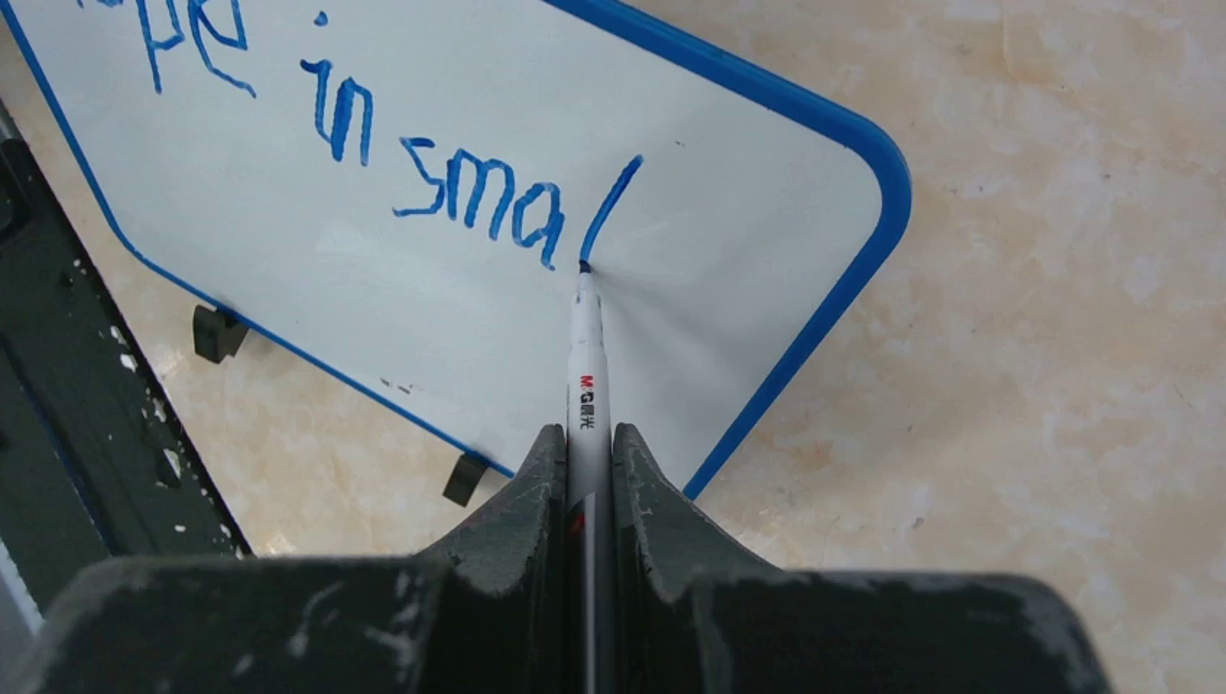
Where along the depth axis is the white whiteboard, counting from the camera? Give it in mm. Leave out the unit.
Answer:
195
